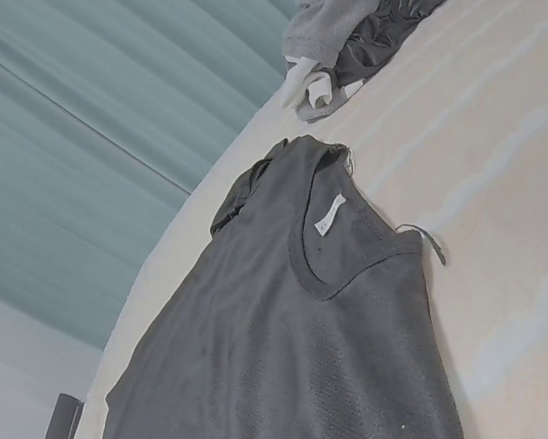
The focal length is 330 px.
Operator: Ranking the point at [129, 94] and the point at [467, 115] by distance from the camera, which comes out farther?
Robot: The point at [129, 94]
Operator: Tell me how far into the scene the point at [452, 166] sits, measured from the camera.
Robot: 16.3 centimetres
Operator: Who is nearer to the camera, the point at [303, 270] or the point at [268, 212]?
Robot: The point at [303, 270]
